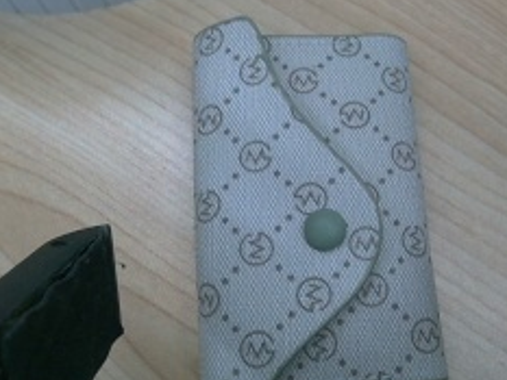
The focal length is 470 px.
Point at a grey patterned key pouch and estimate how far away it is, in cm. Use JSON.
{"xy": [318, 318], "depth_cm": 11.3}
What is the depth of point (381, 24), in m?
0.160
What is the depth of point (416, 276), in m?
0.121
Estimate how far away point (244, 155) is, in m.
0.123
